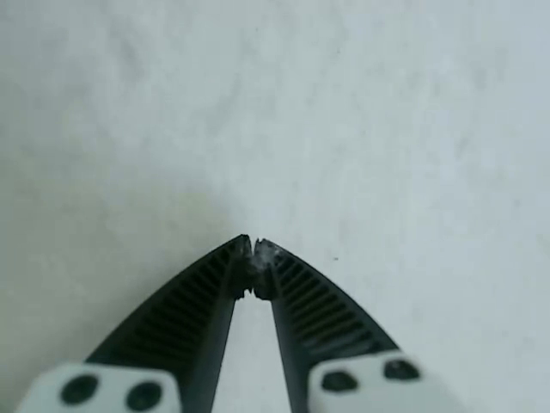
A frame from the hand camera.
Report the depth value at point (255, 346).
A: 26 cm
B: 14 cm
B
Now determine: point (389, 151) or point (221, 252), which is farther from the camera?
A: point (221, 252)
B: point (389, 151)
B
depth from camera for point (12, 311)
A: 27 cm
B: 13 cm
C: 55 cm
B
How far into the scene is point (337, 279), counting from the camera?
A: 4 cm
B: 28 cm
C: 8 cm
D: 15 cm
D
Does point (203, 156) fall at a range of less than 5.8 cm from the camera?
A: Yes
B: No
B
